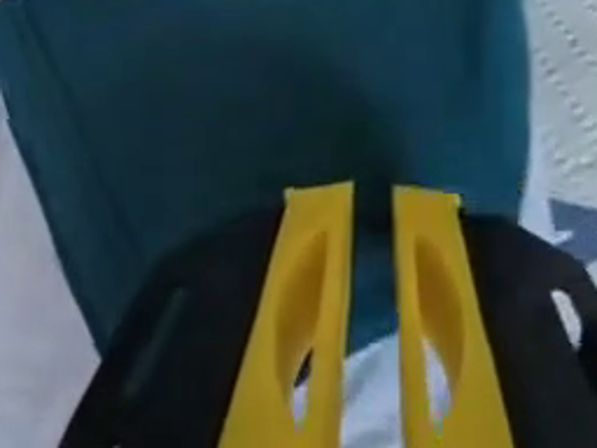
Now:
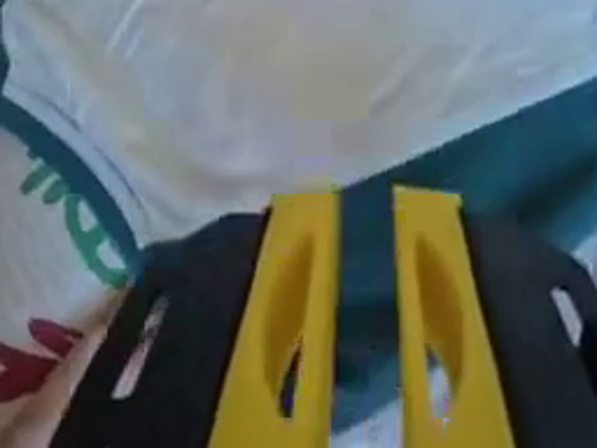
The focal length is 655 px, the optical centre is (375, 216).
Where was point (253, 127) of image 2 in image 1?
out of view
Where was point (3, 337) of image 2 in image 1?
out of view
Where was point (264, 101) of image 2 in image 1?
out of view
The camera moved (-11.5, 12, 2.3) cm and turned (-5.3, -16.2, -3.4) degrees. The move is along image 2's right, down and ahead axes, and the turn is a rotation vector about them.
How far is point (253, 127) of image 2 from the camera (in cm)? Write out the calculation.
In image 1: out of view, so can't triangulate
Depth by eye ≈ 22.3 cm
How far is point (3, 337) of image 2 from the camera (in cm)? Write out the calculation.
In image 1: out of view, so can't triangulate
Depth by eye ≈ 28.6 cm
